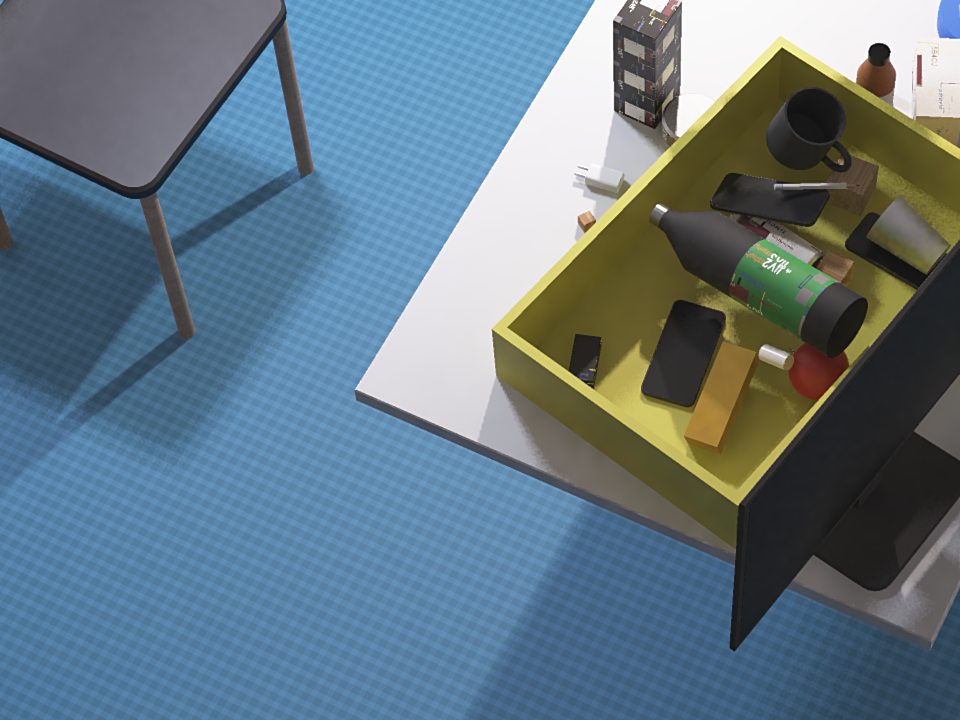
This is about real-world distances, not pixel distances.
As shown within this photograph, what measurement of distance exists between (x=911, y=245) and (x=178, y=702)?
1.413m

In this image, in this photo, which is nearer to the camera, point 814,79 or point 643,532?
point 814,79

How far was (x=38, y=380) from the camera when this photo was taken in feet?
14.731

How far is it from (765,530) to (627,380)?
535 millimetres

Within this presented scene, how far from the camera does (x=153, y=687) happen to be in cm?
419.5

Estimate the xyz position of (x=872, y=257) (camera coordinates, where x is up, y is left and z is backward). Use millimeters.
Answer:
(137, -525, -3571)

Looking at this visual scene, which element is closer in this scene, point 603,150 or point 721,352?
point 721,352

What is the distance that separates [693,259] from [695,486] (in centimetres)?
31.7

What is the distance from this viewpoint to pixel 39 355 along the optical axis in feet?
14.812

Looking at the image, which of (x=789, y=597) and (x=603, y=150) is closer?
(x=603, y=150)

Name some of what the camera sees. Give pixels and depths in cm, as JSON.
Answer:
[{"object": "block", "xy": [721, 397], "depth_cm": 343.2}, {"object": "box", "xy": [585, 358], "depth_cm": 349.7}]

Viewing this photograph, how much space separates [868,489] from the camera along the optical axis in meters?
3.371

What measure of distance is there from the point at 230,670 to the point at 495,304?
937 millimetres

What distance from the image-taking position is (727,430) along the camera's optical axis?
3.431 metres

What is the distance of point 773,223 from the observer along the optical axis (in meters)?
3.557

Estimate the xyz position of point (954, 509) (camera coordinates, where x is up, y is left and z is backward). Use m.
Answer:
(-0.190, -0.602, -3.388)

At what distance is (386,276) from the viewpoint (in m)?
4.558

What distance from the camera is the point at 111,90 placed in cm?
421.6
